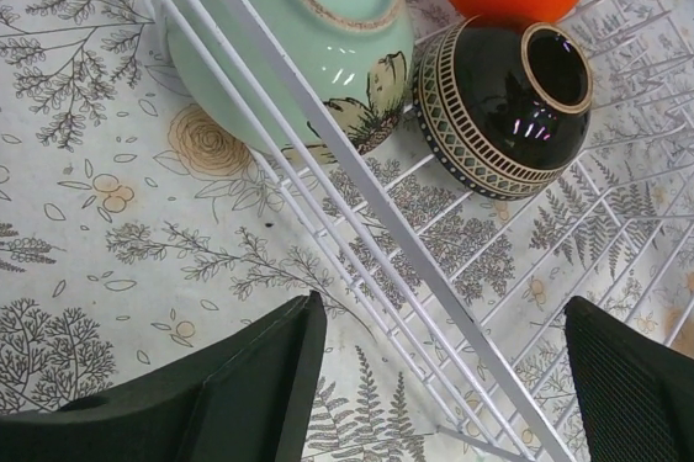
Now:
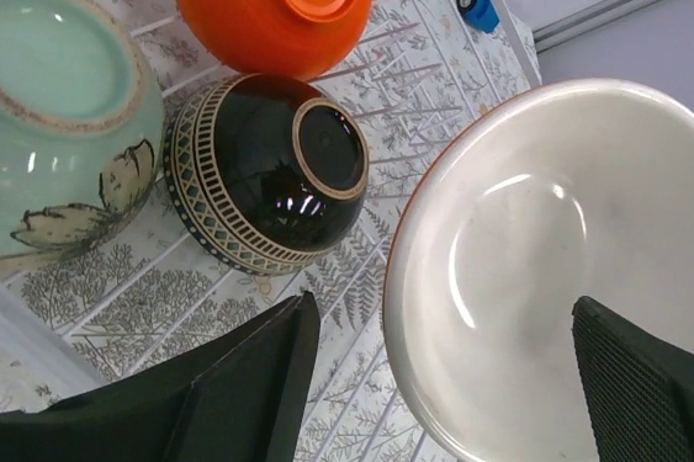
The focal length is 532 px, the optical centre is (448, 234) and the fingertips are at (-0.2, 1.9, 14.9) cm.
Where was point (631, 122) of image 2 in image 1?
out of view
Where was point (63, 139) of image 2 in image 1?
[345, 34]
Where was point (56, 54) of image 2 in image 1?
out of view
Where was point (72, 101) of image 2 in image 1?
[352, 6]
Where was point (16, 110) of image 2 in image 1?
[317, 8]
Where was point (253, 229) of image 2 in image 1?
[487, 143]
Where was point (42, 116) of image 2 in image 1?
[333, 14]
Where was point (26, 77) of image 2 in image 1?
out of view
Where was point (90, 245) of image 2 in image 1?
[358, 148]
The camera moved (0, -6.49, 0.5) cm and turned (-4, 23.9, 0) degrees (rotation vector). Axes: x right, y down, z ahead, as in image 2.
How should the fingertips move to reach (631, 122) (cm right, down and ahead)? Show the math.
Same point in image 1: out of view, so can't triangulate
Depth by eye ≈ 14.9 cm
Right of the camera = (x - centre x) * depth / focal length = (631 - 448) * 14.9 / 532 = 5.1 cm
Down from the camera = (y - centre y) * depth / focal length = (122 - 234) * 14.9 / 532 = -3.1 cm
Offset = (right, down, depth) - fingertips = (5.1, -3.1, 14.9) - (-0.2, 1.9, 14.9) = (5.3, -5.0, 0.0) cm
Between the fingers? no
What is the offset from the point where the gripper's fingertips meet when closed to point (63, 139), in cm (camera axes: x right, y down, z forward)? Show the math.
Same point in image 1: (345, 34)
Lens distortion: small
Corrected for the turn = (345, 34) rotated by (4, -23.9, 0) degrees = (68, -56)
Disparity in y = -56 - 139 = -195 px
Pixels from centre = -56 - 234 = -290 px
Depth = (focal length * move down - pixels from centre * move ahead) / disparity = (532 * (-6.49) - (-290) * 0.5) / (-195) = (-3452.68 - (-145)) / (-195) = -3307.68 / (-195) = 17.0 cm
Right of the camera ≈ -12.5 cm
Down from the camera ≈ -3.1 cm
Offset = (right, down, depth) - fingertips = (-12.5, -3.1, 17.0) - (-0.2, 1.9, 14.9) = (-12.3, -5.0, 2.1) cm
Between the fingers? no
